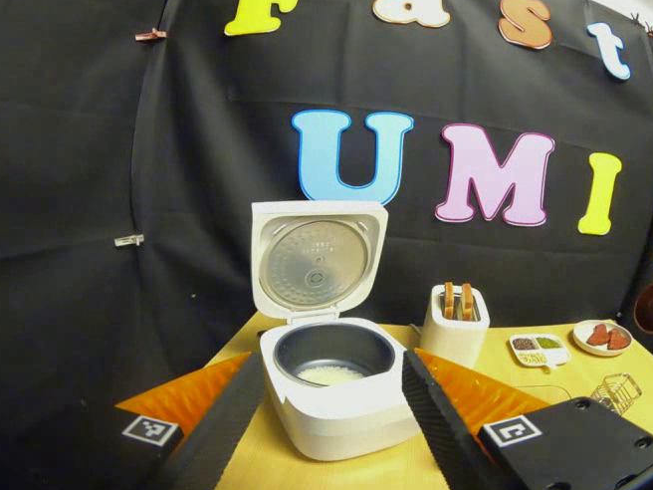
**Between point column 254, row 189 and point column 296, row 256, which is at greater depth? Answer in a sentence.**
My answer is point column 254, row 189.

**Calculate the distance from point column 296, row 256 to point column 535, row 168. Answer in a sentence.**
I get 71.3 centimeters.

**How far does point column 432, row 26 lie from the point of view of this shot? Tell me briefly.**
66.4 centimeters, roughly.

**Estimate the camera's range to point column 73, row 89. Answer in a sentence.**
Point column 73, row 89 sits about 53.3 centimeters away.

